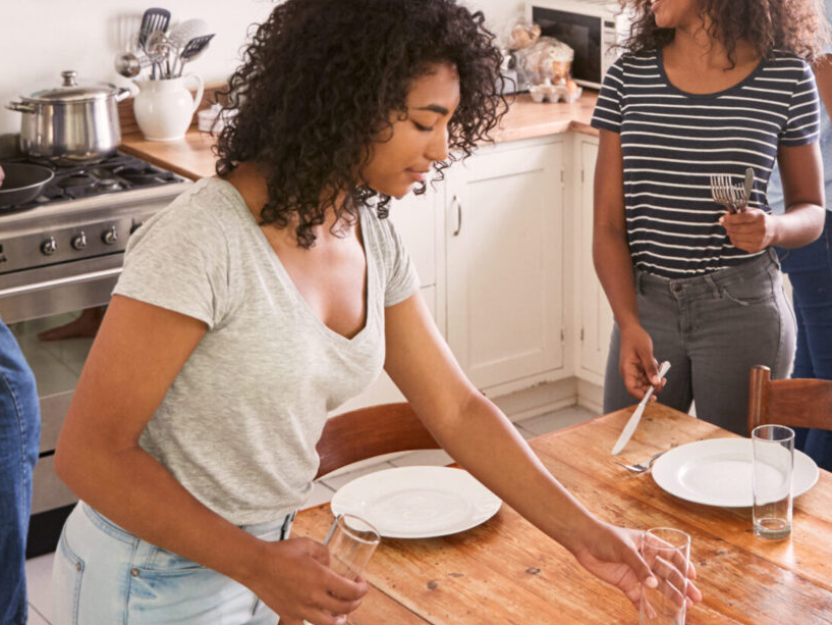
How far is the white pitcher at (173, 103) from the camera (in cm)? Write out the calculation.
Endpoints: (133, 107), (197, 107)
Physical size: about 16.7 cm
Size in pixels = 197 - 133 = 64 px
Focal length: about 1590 px
Depth = focal length * physical size / size in pixels = 1590 * 16.7 / 64 = 414.9 cm
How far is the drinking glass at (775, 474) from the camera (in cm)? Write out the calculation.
Endpoints: (772, 424), (772, 538)
Physical size: about 14.7 cm
Size in pixels = 538 - 424 = 114 px
Depth = focal length * physical size / size in pixels = 1590 * 14.7 / 114 = 205.0 cm
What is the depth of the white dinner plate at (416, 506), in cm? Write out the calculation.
Endpoints: (330, 503), (501, 503)
Physical size: about 23.4 cm
Size in pixels = 501 - 330 = 171 px
Depth = focal length * physical size / size in pixels = 1590 * 23.4 / 171 = 217.6 cm
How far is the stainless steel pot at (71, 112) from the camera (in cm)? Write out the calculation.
Endpoints: (11, 100), (129, 99)
Physical size: about 28.4 cm
Size in pixels = sqrt((129 - 11)^2 + (100 - 99)^2) = 118 px
Depth = focal length * physical size / size in pixels = 1590 * 28.4 / 118 = 382.7 cm
